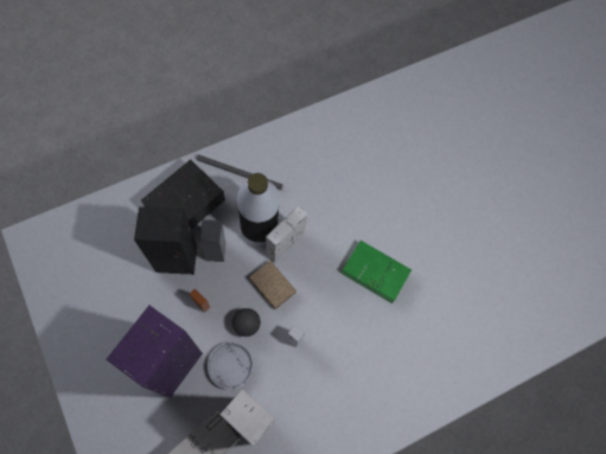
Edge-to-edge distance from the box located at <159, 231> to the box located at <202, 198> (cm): 0.6
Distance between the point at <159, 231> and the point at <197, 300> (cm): 14.9
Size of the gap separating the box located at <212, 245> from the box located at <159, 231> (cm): 1.9
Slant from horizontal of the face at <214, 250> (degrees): 90
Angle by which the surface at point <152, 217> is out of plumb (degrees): 90
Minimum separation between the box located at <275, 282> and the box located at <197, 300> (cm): 8.1
